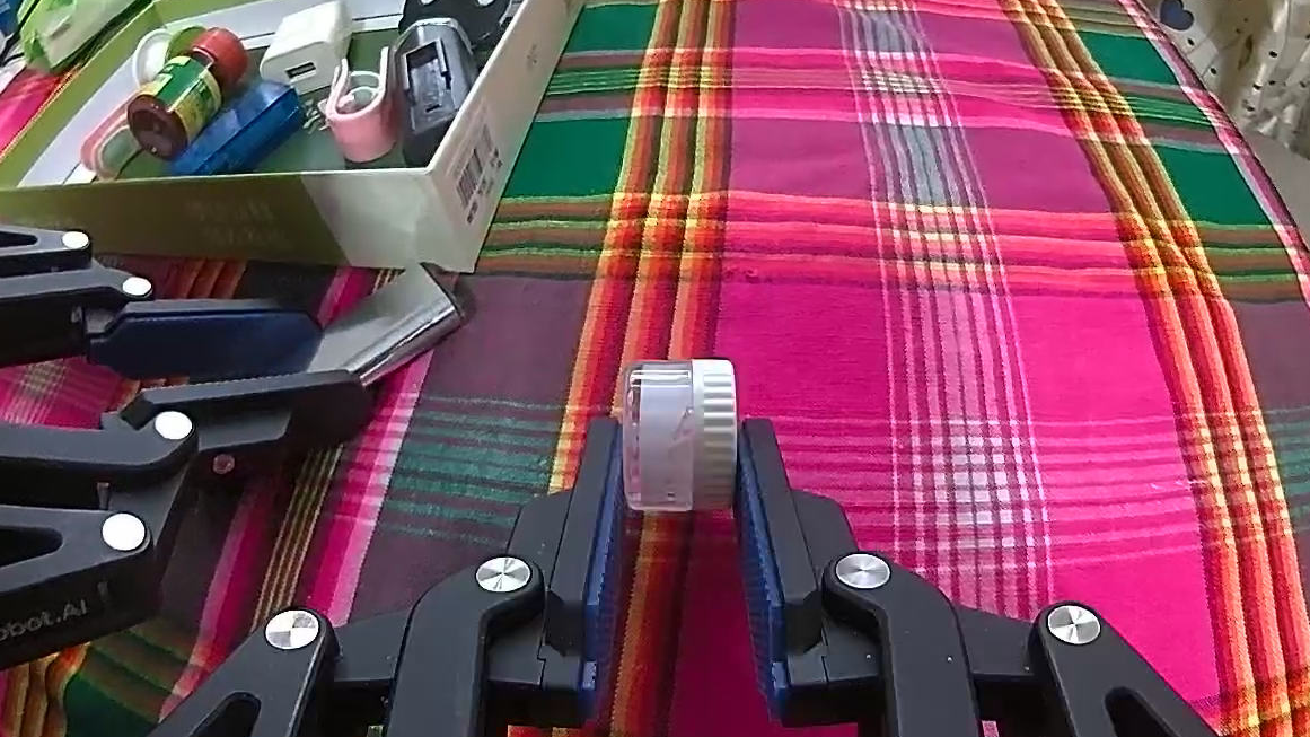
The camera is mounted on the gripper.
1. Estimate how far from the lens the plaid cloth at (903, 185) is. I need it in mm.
Approximately 183 mm
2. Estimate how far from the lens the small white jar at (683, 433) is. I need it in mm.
Approximately 110 mm
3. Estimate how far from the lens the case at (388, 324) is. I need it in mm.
Approximately 156 mm
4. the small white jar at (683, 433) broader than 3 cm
No
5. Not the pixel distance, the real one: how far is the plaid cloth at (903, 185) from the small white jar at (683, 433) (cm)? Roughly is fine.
Approximately 11 cm
